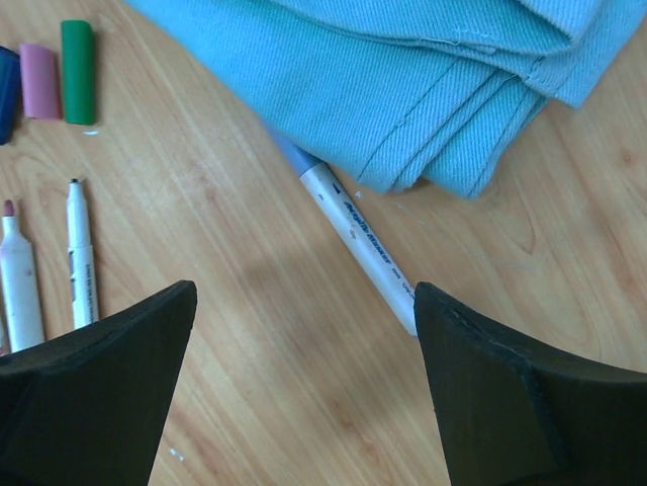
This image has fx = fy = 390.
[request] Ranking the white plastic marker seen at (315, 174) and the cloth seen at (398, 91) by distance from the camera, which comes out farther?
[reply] The white plastic marker.
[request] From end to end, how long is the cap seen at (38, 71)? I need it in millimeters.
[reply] Approximately 30 millimeters.
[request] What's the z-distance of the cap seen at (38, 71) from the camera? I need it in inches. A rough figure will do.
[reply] Approximately 7 inches.
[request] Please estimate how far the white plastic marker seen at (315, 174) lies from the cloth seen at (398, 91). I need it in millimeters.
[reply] Approximately 47 millimeters.
